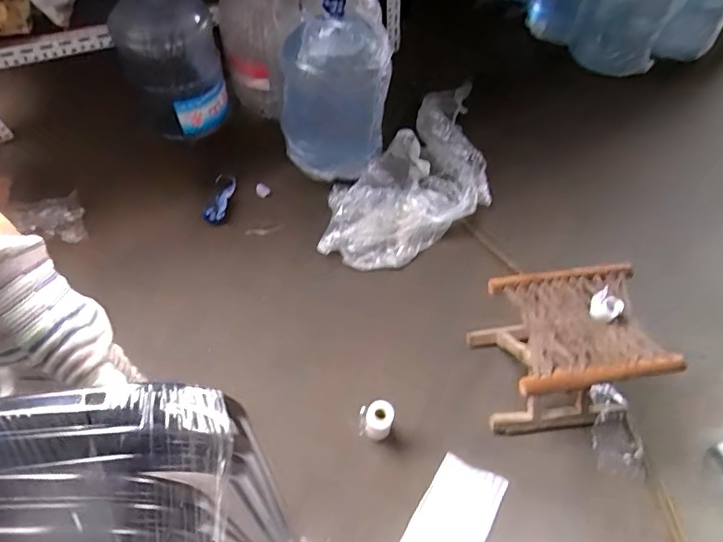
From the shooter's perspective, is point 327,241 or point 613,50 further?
point 613,50

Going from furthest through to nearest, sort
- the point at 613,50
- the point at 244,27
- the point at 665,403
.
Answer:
the point at 613,50 → the point at 244,27 → the point at 665,403

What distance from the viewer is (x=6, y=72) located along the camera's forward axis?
1380 millimetres

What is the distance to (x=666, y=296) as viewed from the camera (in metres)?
1.386

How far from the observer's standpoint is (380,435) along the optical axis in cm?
106.9

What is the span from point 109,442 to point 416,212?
1177 mm

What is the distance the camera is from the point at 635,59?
1.707 meters

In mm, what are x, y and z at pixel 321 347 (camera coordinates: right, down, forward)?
(-100, 194, 1259)

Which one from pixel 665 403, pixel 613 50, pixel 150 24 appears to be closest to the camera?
pixel 665 403

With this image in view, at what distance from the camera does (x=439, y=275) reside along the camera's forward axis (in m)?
1.295

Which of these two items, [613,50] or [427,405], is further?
[613,50]

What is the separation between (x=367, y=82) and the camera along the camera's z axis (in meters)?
1.232

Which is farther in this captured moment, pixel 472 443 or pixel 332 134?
pixel 332 134

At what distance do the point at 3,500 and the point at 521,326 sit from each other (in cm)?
109.6

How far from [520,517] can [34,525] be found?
97.0cm

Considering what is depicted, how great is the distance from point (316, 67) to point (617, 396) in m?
1.013

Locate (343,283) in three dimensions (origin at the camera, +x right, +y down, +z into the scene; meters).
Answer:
(-0.048, 0.032, 1.313)

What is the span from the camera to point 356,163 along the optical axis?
1.392 meters

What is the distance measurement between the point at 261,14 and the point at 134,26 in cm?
32.8

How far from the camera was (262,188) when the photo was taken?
1459mm

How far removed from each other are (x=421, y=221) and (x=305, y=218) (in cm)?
32.7

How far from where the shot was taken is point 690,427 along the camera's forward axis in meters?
1.047

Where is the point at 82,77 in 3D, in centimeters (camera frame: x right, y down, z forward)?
(-79.7, -55.3, 142.3)
